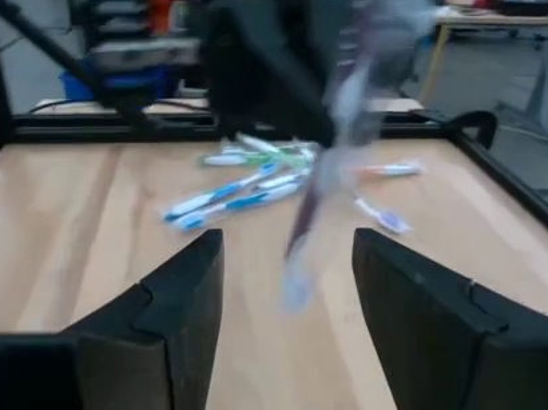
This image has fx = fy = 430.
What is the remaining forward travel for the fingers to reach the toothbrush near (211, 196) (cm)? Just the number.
40.8
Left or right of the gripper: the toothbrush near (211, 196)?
left
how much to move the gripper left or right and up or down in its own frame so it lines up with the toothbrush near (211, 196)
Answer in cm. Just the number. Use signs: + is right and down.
(-5.4, 16.9)
